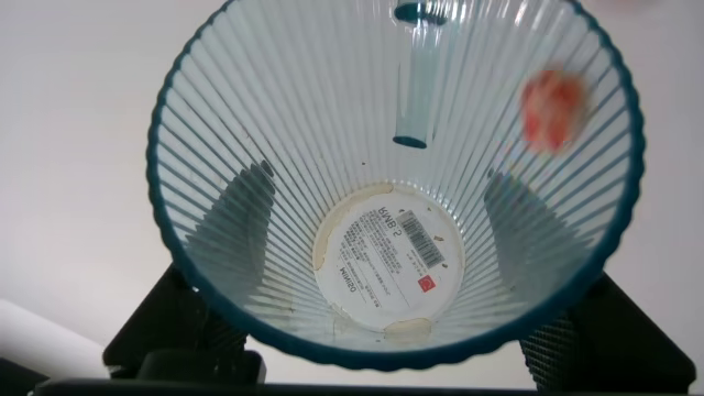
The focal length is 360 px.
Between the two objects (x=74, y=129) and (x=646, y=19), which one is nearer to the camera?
(x=646, y=19)

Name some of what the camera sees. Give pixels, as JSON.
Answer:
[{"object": "cup", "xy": [392, 175]}]

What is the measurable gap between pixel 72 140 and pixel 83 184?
45mm

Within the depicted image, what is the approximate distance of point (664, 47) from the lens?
0.988ft

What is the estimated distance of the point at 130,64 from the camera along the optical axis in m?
0.330

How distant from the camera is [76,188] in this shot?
358 mm

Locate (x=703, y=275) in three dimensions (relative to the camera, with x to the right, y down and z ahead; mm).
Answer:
(342, 75, 337)

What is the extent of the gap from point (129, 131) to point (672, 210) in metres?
0.522

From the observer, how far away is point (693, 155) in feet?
1.049

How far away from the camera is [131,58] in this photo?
0.329 m

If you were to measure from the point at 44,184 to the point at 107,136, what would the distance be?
0.305ft

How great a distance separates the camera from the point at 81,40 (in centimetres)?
33.4

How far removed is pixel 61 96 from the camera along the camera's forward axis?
1.133 feet

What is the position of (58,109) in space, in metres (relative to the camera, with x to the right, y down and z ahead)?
(-0.283, -0.086, 0.348)

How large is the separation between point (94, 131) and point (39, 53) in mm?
92

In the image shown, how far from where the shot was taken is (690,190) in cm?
32.6
